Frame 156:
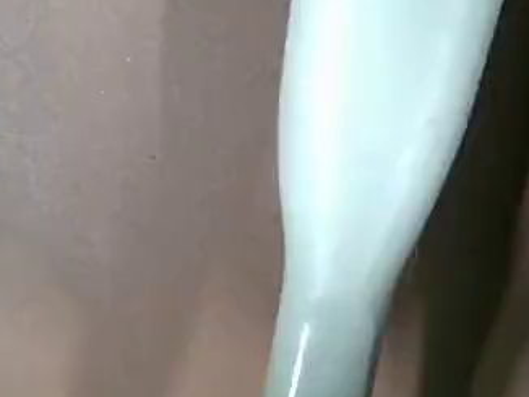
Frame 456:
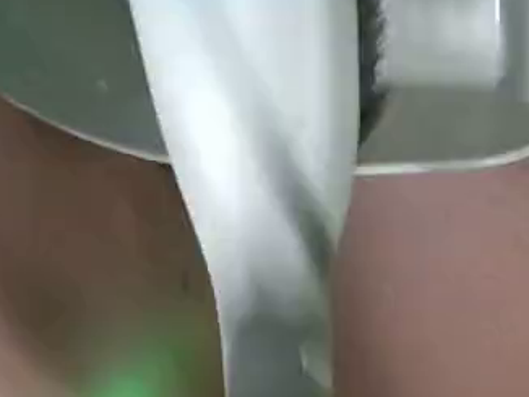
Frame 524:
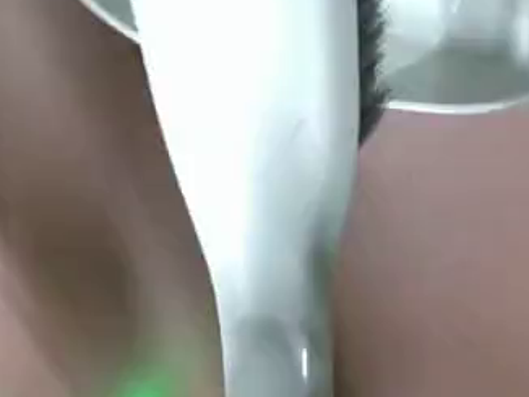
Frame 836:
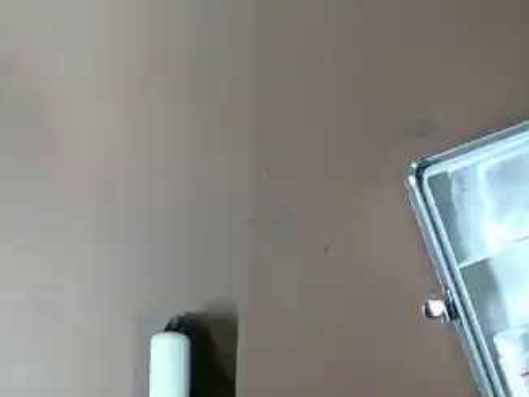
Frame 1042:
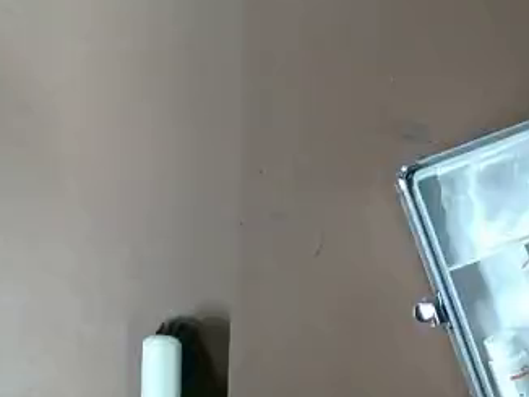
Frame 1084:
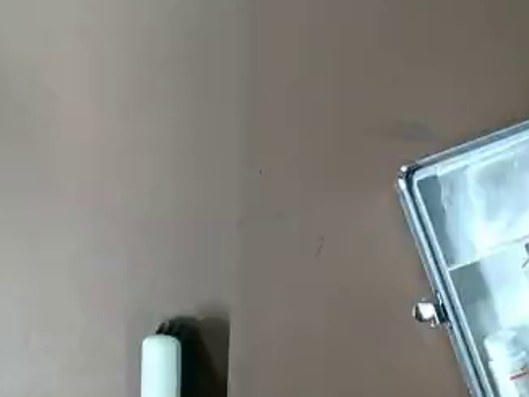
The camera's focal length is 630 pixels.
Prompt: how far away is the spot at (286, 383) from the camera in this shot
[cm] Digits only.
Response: 64.0

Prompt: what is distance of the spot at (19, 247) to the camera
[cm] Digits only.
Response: 69.2

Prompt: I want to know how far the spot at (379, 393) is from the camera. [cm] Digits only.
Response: 62.4

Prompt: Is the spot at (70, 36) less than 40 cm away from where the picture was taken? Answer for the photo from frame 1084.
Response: no

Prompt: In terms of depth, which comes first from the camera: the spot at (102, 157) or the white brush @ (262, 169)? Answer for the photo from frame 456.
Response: white brush @ (262, 169)

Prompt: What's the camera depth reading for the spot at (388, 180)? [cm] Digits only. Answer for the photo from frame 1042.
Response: 62.8

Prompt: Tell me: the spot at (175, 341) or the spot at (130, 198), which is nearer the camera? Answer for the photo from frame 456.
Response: spot at (130, 198)

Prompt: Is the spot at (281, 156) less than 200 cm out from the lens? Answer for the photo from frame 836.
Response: yes

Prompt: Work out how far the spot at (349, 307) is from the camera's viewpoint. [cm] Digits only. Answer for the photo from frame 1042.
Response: 63.1

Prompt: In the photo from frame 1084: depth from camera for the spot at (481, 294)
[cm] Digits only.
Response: 52.8

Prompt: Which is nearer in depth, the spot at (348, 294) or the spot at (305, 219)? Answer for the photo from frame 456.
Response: spot at (305, 219)

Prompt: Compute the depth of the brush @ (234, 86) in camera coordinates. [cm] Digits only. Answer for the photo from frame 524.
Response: 11.1

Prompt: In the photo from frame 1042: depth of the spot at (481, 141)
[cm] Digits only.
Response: 51.4

